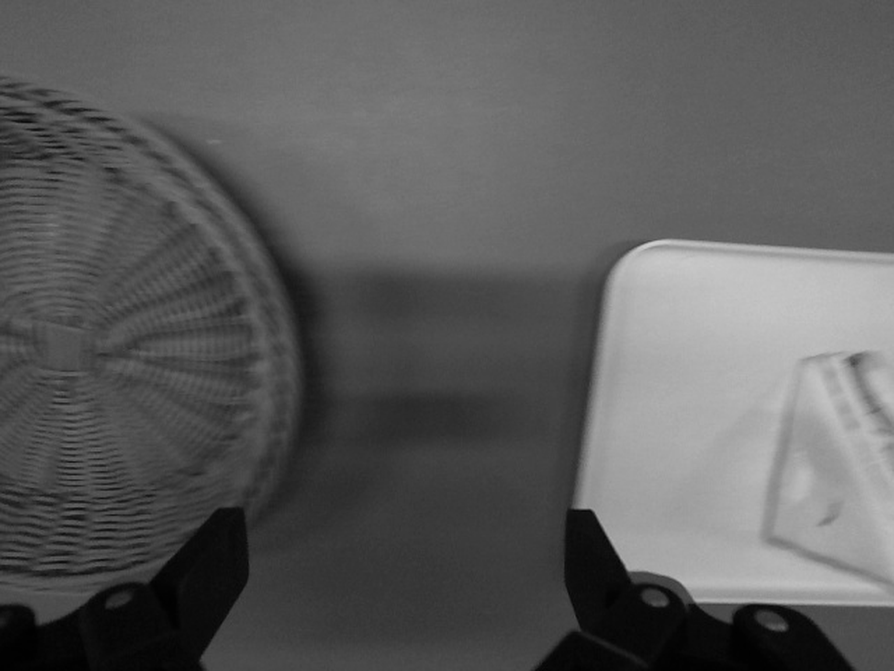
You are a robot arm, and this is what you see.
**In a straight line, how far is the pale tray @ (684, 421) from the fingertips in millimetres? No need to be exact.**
Approximately 274 millimeters

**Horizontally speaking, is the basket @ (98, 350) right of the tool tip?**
Nope

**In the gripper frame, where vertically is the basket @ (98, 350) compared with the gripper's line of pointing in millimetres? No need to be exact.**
Up 20 millimeters

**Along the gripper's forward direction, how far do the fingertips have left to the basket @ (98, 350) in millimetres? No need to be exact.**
Approximately 171 millimeters

